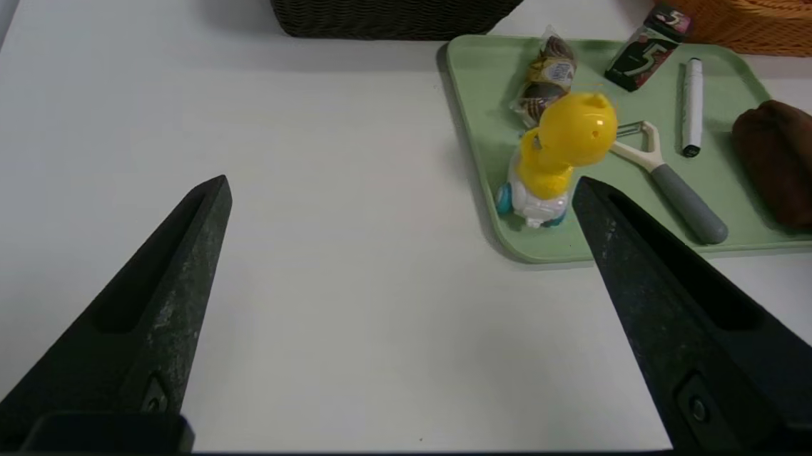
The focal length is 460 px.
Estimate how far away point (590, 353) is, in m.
0.354
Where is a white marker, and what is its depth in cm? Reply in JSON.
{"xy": [693, 90], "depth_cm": 50.6}
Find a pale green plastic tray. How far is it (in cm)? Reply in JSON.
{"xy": [490, 60], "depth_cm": 50.3}
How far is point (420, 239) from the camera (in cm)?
38.2
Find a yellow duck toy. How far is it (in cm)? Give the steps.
Location: (573, 138)
Opposite edges: (518, 214), (599, 93)
Span in the image = √((599 - 518)² + (214 - 93)²) = 146 px
Physical span ≈ 11.1 cm
Distance = focal length × physical span / span in the image = 460 × 11.1 / 146 = 35.0 cm
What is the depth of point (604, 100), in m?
0.315
